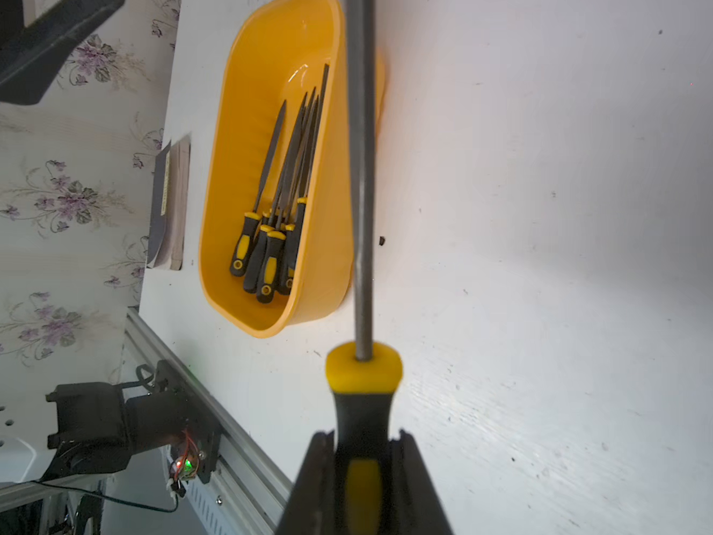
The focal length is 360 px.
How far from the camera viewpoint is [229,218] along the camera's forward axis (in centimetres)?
35.2

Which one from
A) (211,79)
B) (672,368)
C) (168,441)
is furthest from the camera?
(211,79)

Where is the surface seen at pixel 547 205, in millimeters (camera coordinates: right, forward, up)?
(104, 196, 32)

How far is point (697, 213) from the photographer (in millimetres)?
157

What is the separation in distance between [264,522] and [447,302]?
285mm

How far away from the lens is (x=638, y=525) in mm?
170

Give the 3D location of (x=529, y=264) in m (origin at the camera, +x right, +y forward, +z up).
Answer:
(0.096, 0.202, 0.003)

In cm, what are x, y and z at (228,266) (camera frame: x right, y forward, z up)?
(-12.4, 35.0, 0.2)

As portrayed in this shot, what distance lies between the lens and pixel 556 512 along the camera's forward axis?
192mm

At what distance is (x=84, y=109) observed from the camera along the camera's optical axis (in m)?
0.58

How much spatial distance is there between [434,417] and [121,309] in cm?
66.8

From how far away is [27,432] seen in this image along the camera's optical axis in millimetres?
359

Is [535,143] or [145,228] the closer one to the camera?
[535,143]

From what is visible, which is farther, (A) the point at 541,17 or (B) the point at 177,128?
(B) the point at 177,128

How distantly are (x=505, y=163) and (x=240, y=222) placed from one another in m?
0.25

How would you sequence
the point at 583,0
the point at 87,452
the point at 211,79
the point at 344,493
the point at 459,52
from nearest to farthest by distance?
1. the point at 344,493
2. the point at 583,0
3. the point at 459,52
4. the point at 87,452
5. the point at 211,79

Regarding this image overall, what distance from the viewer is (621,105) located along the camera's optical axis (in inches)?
6.87

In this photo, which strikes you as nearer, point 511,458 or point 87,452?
point 511,458

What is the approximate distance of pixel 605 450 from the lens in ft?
0.59

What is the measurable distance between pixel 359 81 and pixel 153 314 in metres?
0.64

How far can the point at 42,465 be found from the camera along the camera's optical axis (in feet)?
1.21

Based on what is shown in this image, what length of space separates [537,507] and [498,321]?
91 millimetres

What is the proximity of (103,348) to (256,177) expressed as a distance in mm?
536
